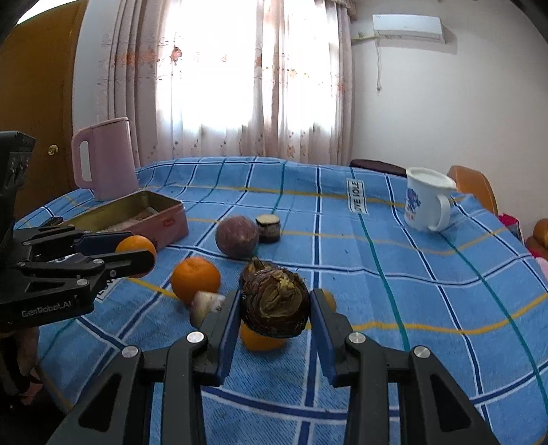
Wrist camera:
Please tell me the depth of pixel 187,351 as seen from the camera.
approx. 6.2 centimetres

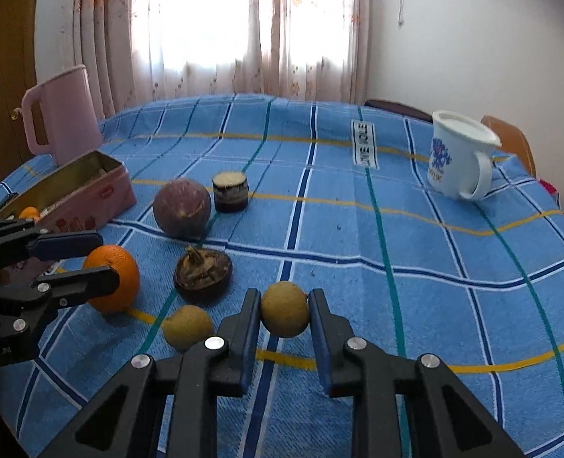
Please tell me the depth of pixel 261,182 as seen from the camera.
approx. 27.1 centimetres

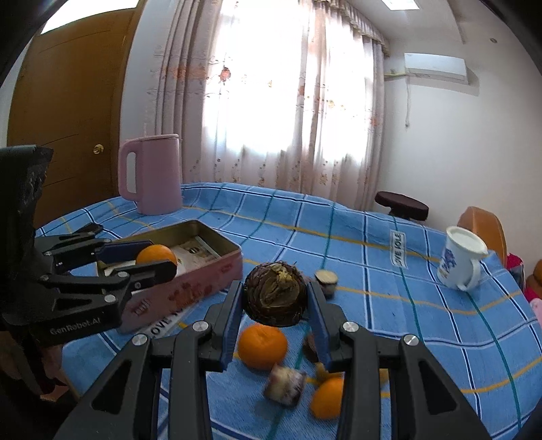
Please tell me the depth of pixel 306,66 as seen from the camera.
approx. 114.3 centimetres

